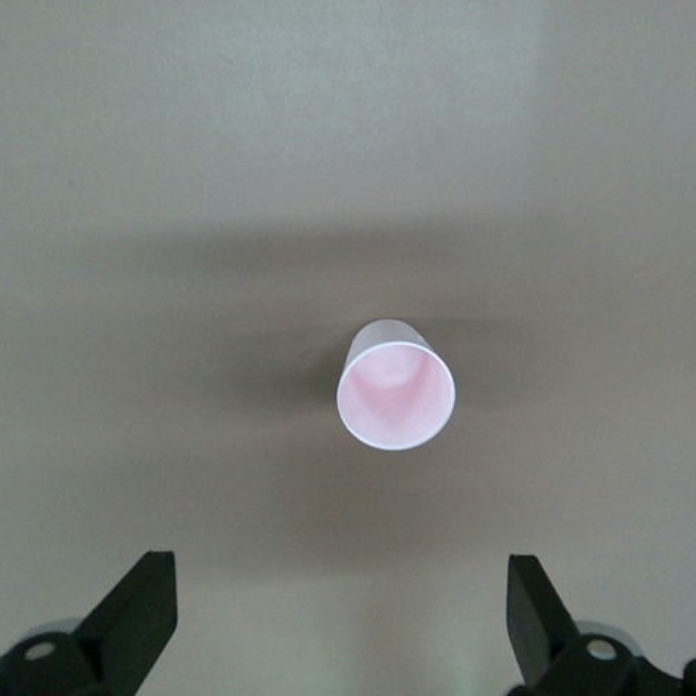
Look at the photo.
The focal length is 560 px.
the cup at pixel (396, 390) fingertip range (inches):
11
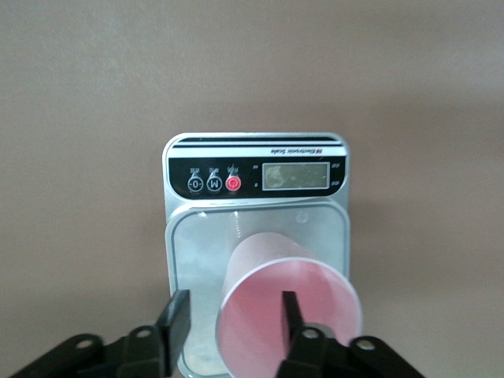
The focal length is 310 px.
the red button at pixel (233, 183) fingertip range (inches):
4
